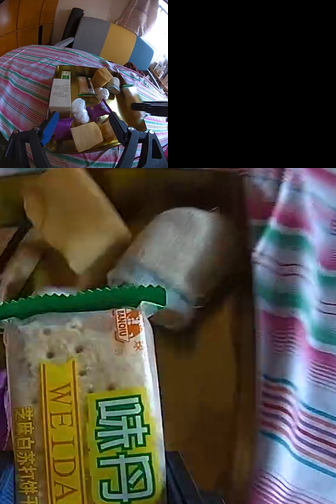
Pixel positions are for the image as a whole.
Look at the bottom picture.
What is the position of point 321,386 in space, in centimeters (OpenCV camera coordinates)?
(9.6, 2.9, 21.8)

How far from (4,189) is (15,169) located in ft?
0.313

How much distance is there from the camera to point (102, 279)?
0.816 feet

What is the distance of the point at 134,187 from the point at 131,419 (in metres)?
0.189

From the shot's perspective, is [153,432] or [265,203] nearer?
[153,432]

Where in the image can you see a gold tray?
(243, 300)

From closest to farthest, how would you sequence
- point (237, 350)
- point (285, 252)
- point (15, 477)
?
point (15, 477)
point (237, 350)
point (285, 252)

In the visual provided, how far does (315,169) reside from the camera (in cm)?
30.1

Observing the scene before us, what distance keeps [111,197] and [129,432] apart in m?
0.199

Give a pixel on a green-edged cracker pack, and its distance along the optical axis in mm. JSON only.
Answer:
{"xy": [90, 453], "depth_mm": 105}

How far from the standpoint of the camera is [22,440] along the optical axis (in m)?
0.105

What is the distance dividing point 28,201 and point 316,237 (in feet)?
0.671

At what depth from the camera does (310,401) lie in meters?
0.214

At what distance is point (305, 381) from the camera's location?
21.6 centimetres

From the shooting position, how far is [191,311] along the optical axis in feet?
0.683

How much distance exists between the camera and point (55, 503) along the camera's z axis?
9.9 centimetres

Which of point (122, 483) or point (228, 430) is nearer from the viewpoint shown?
point (122, 483)

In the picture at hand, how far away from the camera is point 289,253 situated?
24.7 cm

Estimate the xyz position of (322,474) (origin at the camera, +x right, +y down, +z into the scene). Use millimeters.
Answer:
(91, 75, 191)
